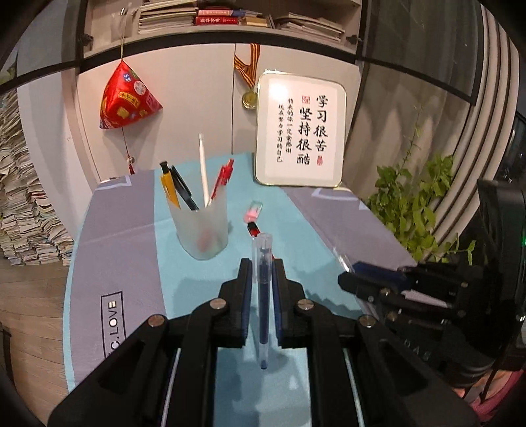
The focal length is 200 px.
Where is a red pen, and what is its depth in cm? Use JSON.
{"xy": [223, 177], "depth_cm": 22.2}
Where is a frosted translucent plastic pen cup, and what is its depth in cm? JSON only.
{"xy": [203, 229], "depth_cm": 23.2}
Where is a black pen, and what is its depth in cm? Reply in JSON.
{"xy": [181, 187], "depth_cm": 23.6}
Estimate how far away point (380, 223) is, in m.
0.354
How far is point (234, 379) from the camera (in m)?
0.156
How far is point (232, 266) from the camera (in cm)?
26.6
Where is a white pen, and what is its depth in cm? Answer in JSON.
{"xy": [201, 147], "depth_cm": 24.5}
